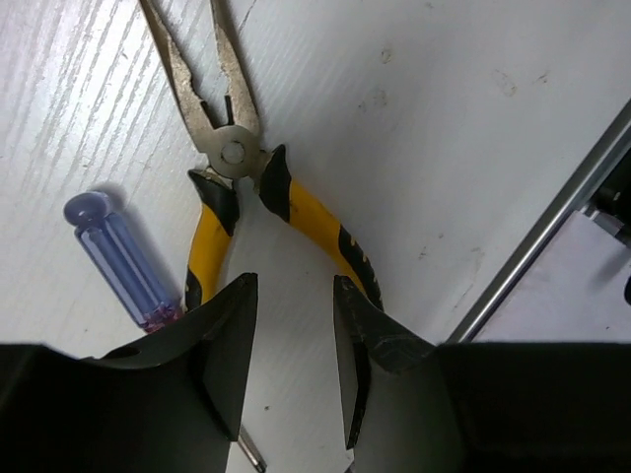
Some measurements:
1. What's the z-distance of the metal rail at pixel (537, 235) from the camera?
18.6 cm
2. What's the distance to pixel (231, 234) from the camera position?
14.7 cm
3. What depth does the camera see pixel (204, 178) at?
14.0 cm
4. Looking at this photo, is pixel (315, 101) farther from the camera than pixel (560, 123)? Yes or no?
no
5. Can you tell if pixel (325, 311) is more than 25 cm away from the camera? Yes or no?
no
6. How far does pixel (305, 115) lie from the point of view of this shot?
14.6 cm
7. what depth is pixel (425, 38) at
14.4 cm
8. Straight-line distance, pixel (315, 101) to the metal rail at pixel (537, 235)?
12.7 cm
